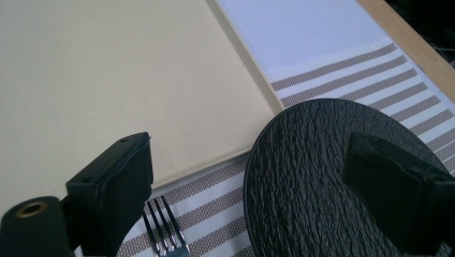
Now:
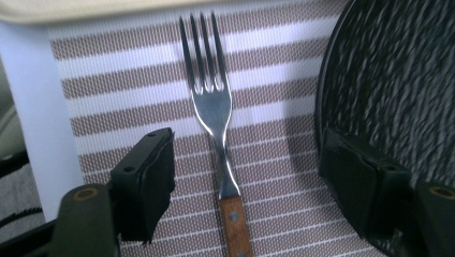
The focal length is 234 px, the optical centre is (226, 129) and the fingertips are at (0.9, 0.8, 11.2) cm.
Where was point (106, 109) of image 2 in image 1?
out of view
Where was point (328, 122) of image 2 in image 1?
[264, 248]
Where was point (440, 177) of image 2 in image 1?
out of view
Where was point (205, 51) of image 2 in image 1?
[161, 220]
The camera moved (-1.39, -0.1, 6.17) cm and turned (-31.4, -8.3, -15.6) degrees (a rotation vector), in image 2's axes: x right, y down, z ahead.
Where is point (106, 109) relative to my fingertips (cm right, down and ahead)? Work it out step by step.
Match in image 1: out of view, so can't triangulate
Depth by eye ≈ 14.0 cm
Right of the camera = (x − centre x) × depth ÷ focal length = (106 − 226) × 14.0 ÷ 234 = -7.2 cm
Down from the camera = (y − centre y) × depth ÷ focal length = (109 − 129) × 14.0 ÷ 234 = -1.2 cm
From the fingertips = (right, down, depth) − fingertips = (-7.2, -1.2, 14.0) − (0.9, 0.8, 11.2) = (-8.1, -2.0, 2.8) cm
Between the fingers? no
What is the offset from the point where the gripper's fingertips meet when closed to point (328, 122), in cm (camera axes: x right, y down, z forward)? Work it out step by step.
Match in image 1: (264, 248)
Lens distortion: small
With the camera's turn undone = (264, 248) rotated by (31.4, 8.3, 15.6) degrees = (280, 123)
Disparity in x = 280 − 328 = -48 px
Pixels from centre = 280 − 226 = 54 px
Depth = (focal length × move right − pixels from centre × move ahead) ÷ disparity = (234 × (-1.39) − 54 × 6.17) ÷ (-48) = (-325.26 − 333.18) ÷ (-48) = -658.44 ÷ (-48) = 13.7 cm
Right of the camera = (x − centre x) × depth ÷ focal length = (328 − 226) × 13.7 ÷ 234 = 6.0 cm
Down from the camera = (y − centre y) × depth ÷ focal length = (122 − 129) × 13.7 ÷ 234 = -0.4 cm
From the fingertips = (right, down, depth) − fingertips = (6.0, -0.4, 13.7) − (0.9, 0.8, 11.2) = (5.1, -1.2, 2.5) cm
Between the fingers? no
